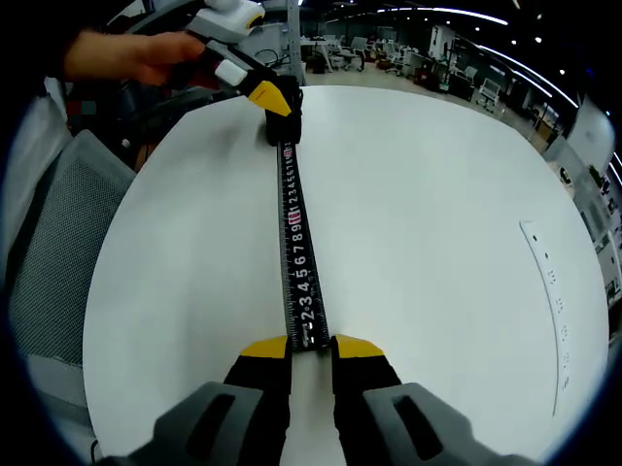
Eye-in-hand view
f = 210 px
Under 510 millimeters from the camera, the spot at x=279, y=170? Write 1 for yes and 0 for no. 1
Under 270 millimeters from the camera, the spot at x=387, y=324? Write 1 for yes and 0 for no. 1
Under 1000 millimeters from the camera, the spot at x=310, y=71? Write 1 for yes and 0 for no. 0
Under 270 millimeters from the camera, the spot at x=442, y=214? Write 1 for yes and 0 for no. 1
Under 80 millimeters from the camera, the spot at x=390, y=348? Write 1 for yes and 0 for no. 0
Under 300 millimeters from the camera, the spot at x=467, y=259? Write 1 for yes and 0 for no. 1
